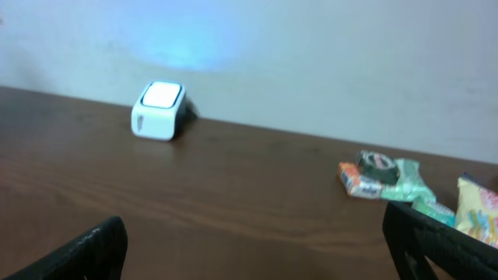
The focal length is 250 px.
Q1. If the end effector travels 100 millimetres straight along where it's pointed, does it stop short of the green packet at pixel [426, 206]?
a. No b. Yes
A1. b. Yes

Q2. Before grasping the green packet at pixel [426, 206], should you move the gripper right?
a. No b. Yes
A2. b. Yes

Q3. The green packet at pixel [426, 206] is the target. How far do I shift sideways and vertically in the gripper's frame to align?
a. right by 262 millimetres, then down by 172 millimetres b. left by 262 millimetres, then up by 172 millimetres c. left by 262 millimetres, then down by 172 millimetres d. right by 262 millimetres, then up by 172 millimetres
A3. a. right by 262 millimetres, then down by 172 millimetres

